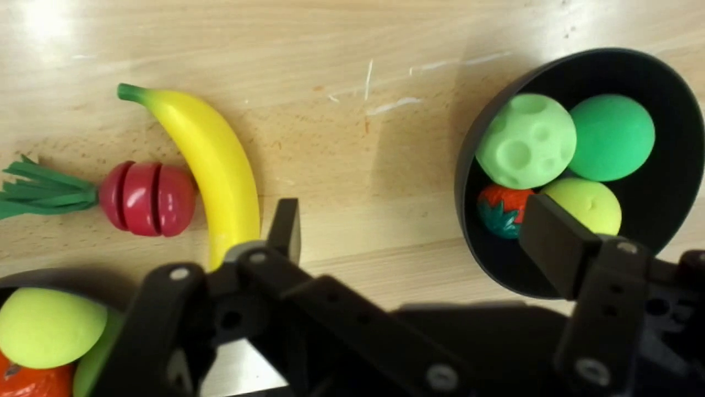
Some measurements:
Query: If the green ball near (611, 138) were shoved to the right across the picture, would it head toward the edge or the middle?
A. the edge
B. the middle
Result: A
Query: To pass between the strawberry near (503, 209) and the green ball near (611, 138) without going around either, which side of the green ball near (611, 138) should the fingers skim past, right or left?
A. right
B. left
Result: B
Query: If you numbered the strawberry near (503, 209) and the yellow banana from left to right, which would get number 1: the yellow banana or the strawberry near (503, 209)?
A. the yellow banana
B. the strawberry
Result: A
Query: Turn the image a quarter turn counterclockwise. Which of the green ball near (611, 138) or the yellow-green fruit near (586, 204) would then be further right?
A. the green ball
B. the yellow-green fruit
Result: B
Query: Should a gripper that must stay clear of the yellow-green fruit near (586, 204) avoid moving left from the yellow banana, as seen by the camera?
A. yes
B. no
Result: B
